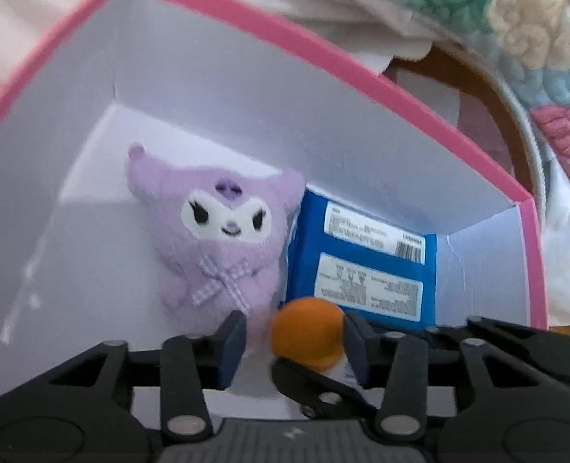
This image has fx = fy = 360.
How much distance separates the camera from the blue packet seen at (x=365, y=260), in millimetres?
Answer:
around 244 mm
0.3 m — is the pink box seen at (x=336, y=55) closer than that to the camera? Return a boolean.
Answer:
true
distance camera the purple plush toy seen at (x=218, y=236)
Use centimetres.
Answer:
around 18.1 cm
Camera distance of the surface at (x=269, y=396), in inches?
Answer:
around 7.9 in
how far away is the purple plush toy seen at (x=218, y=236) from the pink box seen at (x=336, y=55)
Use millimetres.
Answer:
around 107 mm
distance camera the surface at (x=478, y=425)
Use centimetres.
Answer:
around 5.5 cm
